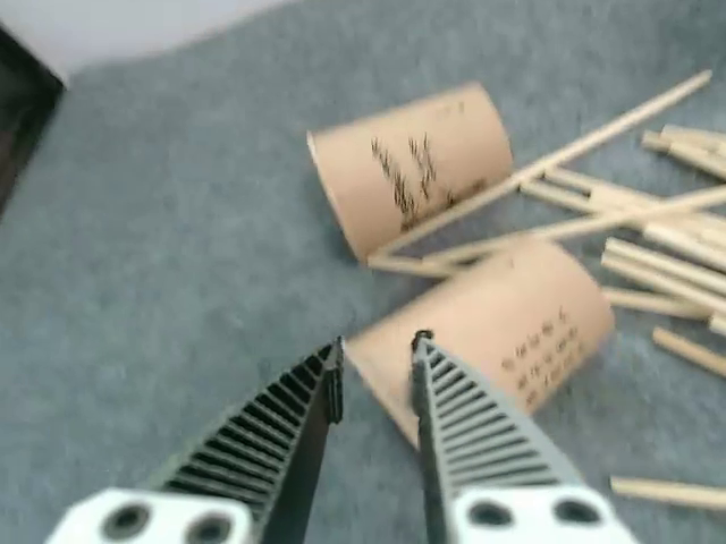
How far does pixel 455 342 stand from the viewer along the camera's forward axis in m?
0.177

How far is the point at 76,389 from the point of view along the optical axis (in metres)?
0.341

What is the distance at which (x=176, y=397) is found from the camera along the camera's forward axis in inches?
11.93

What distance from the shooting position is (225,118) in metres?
0.418

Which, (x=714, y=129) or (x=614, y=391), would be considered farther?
(x=714, y=129)

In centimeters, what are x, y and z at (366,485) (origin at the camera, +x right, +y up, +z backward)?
(0.2, -9.7, -23.2)

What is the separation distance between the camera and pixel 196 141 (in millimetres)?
419

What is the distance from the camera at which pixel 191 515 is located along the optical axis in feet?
0.231

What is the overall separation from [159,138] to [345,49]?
7.01 inches

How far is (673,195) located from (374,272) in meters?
0.149

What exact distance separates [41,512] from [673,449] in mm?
336

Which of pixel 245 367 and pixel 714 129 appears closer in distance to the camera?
pixel 714 129

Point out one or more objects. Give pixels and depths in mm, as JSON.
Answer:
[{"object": "loose chopstick", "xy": [546, 163], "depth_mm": 268}]

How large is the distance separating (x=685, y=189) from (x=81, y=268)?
1.328 feet

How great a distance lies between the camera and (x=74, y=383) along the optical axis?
0.344 metres

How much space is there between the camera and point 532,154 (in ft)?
0.916

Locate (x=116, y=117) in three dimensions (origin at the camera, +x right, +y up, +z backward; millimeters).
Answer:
(-234, 147, -491)

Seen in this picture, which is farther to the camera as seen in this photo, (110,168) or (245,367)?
(110,168)
